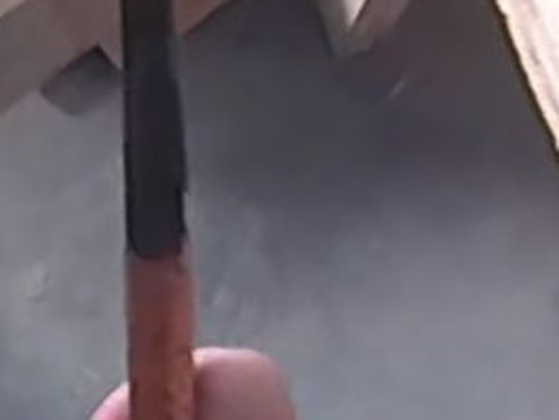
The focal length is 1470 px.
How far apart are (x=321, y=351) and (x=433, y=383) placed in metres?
0.081

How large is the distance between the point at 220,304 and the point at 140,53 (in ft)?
2.337

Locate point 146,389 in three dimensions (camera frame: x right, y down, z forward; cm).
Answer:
(-3.1, 4.2, 34.8)

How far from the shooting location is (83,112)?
3.418 feet

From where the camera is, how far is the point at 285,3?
3.543ft

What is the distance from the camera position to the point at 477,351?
1.060 meters

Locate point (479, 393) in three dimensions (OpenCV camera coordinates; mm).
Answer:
(138, 127, 1052)

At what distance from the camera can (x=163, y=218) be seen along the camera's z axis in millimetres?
341

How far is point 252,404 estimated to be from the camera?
378mm

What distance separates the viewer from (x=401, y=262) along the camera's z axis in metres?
1.073

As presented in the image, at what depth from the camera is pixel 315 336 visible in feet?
3.453

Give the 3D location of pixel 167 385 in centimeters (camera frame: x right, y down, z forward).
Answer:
(-2.6, 4.1, 34.9)

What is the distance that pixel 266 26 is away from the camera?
107.6 cm

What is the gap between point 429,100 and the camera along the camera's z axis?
1089mm
